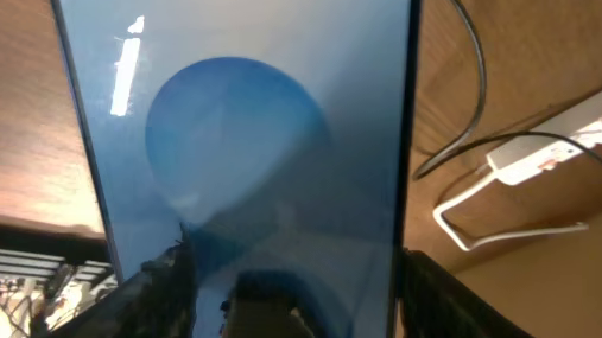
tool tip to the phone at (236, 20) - 6.0 centimetres
